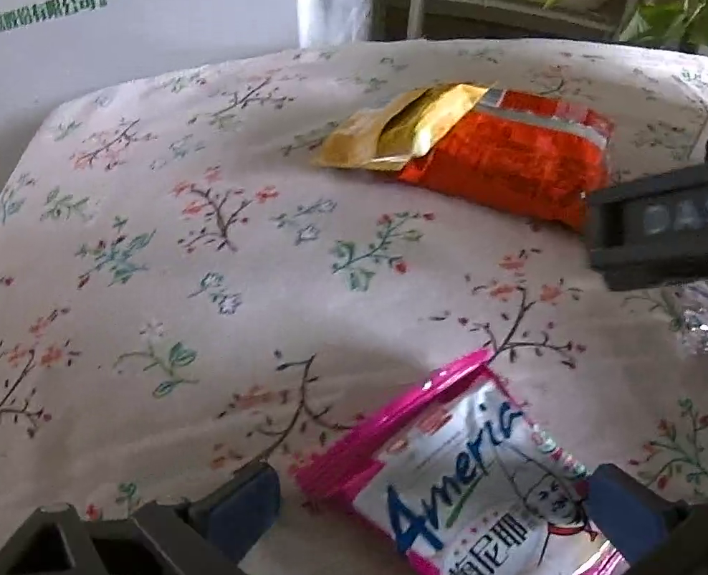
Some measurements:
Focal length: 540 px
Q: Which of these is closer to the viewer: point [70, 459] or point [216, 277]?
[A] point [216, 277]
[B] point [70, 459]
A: B
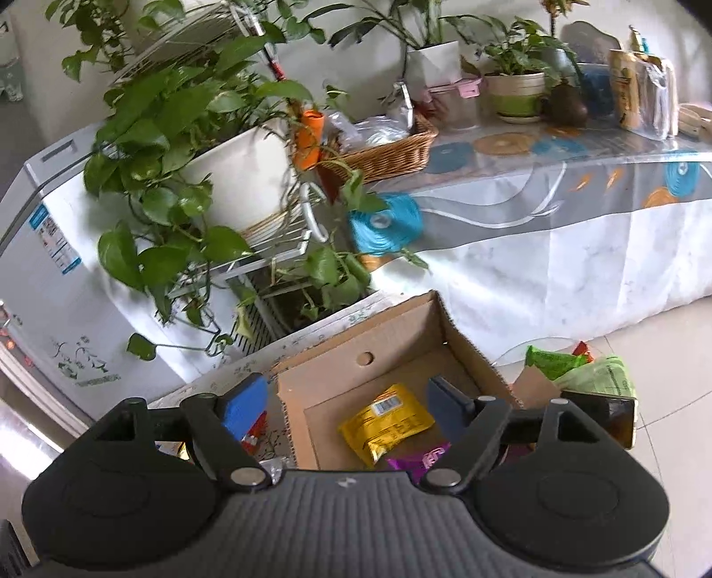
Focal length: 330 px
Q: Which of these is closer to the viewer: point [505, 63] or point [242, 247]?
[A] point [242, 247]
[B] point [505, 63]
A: A
